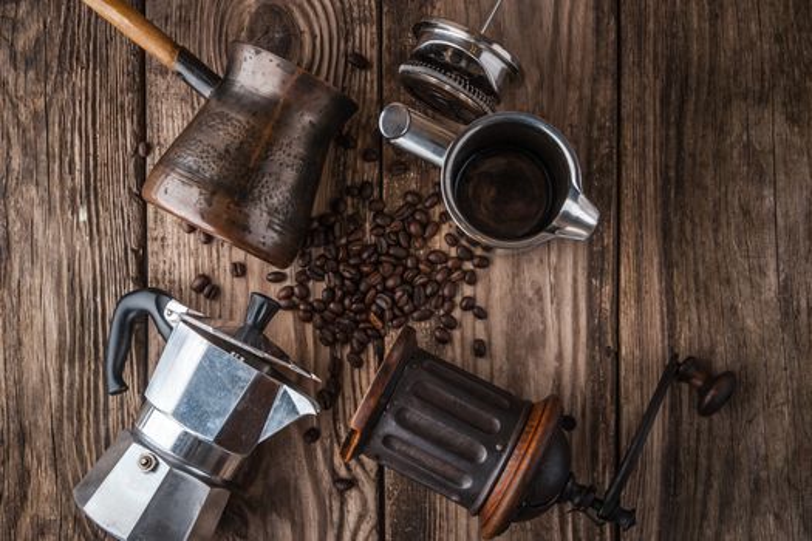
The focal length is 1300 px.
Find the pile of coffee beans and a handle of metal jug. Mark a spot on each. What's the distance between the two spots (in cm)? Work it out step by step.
Pile of coffee beans: at (382, 272), depth: about 76.9 cm
Handle of metal jug: at (127, 328), depth: about 73.0 cm
Difference across the image: about 14.6 cm
Depth difference = 76.9 - 73.0 = 3.9 cm
Straight-line distance = sqrt(difference across the image^2 + depth difference^2) = sqrt(14.6^2 + 3.9^2) = 15.1 cm
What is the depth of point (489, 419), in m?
0.71
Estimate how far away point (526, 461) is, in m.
0.68
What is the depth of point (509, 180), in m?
0.76
